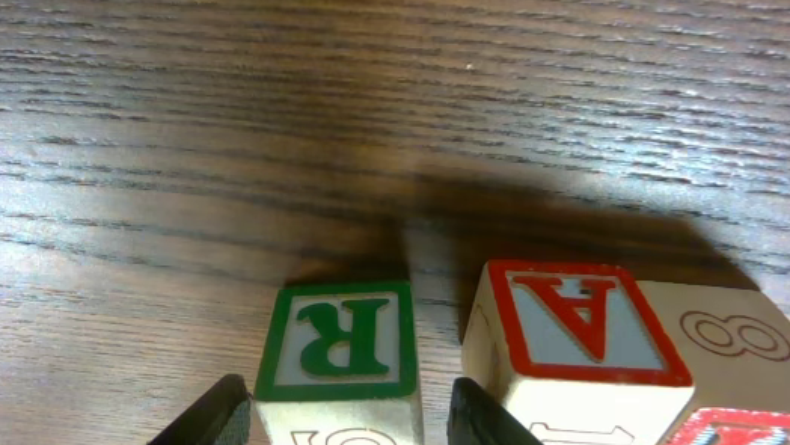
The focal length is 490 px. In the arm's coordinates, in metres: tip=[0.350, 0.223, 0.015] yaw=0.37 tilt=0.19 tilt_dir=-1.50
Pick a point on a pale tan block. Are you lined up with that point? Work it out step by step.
Pale tan block: pixel (753, 421)
Spot straight below the gripper: (344, 401)
Gap right in the image ≈ 0.067 m
Gap up in the image ≈ 0.012 m, after correcting for the viewing angle (in raw pixels, the point is below the landing spot)
Image right, in the arm's axes = (cos(yaw), sin(yaw)) = (cos(0.37), sin(0.37)) = (0.932, 0.362)
Image up, in the arm's axes = (-sin(yaw), cos(yaw)) = (-0.362, 0.932)
Move = gap right × image right + gap up × image up = 0.067 × (0.932, 0.362) + 0.012 × (-0.362, 0.932) = (0.058, 0.035) m
Goal = tip + move = (0.350, 0.223) + (0.058, 0.035) = (0.408, 0.258) m
Length of the move = √(0.058² + 0.035²) = 0.068 m
Lined up (within 0.02 m)? 0.068 ≥ 0.02, so no
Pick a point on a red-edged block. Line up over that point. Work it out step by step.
Red-edged block: pixel (572, 358)
Spot straight below the gripper: (344, 401)
Gap right in the image ≈ 0.038 m
Gap up in the image ≈ 0.020 m
Image right, in the arm's axes = (cos(yaw), sin(yaw)) = (cos(0.37), sin(0.37)) = (0.932, 0.362)
Image up, in the arm's axes = (-sin(yaw), cos(yaw)) = (-0.362, 0.932)
Move = gap right × image right + gap up × image up = 0.038 × (0.932, 0.362) + 0.020 × (-0.362, 0.932) = (0.028, 0.032) m
Goal = tip + move = (0.350, 0.223) + (0.028, 0.032) = (0.378, 0.255) m
Length of the move = √(0.028² + 0.032²) = 0.043 m
Lined up before moving (within 0.02 m)? 0.043 ≥ 0.02, so no
